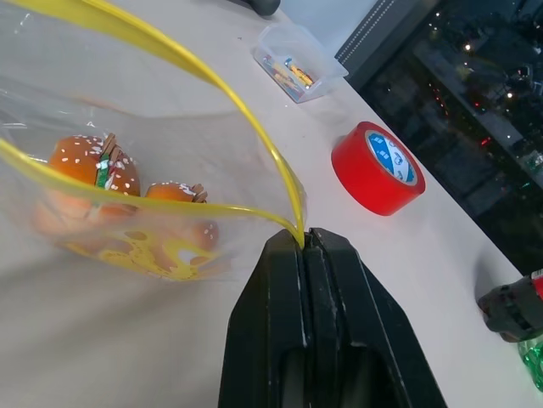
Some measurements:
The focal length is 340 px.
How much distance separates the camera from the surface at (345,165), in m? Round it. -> approximately 0.37 meters
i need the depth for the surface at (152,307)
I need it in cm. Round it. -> approximately 18 centimeters
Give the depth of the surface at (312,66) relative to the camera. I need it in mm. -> approximately 508 millimeters
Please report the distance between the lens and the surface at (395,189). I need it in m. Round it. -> approximately 0.36 meters
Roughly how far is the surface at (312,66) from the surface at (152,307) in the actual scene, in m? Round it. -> approximately 0.44 meters
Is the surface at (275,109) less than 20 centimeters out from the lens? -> no
